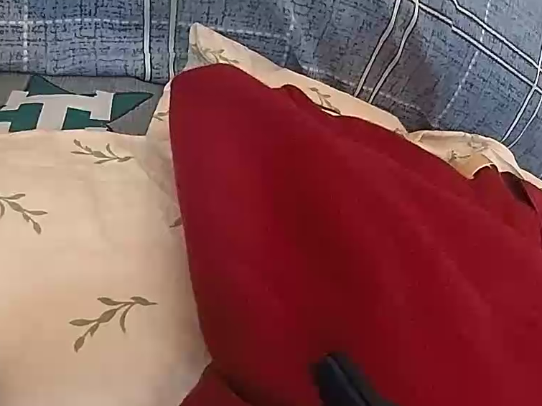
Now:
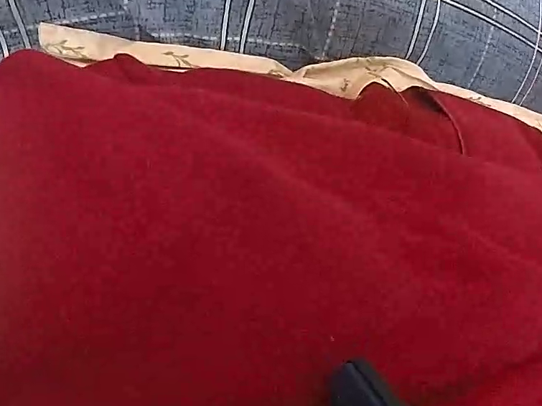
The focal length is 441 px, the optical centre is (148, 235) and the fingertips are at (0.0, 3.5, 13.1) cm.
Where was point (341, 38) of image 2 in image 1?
[456, 111]
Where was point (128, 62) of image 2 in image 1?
[297, 96]
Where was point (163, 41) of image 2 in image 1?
[308, 75]
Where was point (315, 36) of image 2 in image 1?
[437, 105]
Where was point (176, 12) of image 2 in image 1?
[327, 50]
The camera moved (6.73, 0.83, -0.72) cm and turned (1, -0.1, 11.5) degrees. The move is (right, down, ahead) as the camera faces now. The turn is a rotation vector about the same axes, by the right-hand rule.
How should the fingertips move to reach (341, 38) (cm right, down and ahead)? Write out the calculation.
Match in image 1: (456, 111)
Lens distortion: too large to triangulate
Estimated depth ≈ 25.8 cm
Right of the camera ≈ 13.1 cm
Down from the camera ≈ -13.4 cm
Offset = (right, down, depth) - fingertips = (13.1, -13.4, 25.8) - (0.0, 3.5, 13.1) = (13.1, -16.9, 12.7) cm
Is that point where the fingertips would close? no
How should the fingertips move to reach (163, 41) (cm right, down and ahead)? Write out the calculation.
Match in image 1: (308, 75)
Lens distortion: too large to triangulate
Estimated depth ≈ 24.9 cm
Right of the camera ≈ 0.9 cm
Down from the camera ≈ -11.7 cm
Offset = (right, down, depth) - fingertips = (0.9, -11.7, 24.9) - (0.0, 3.5, 13.1) = (0.9, -15.2, 11.8) cm
Is that point where the fingertips would close? no
